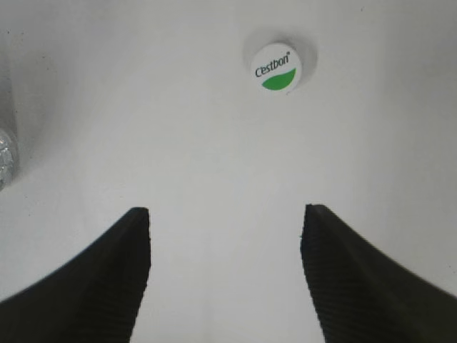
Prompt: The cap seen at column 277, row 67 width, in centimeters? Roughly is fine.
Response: 3cm.

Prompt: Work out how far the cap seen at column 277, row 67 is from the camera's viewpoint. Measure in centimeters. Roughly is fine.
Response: 21cm.

